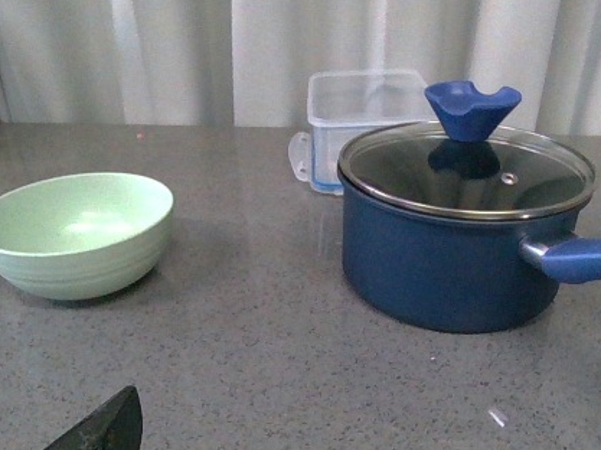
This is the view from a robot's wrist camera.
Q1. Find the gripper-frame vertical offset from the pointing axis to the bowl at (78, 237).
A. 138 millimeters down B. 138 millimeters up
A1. A

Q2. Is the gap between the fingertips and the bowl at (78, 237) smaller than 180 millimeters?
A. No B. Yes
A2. A

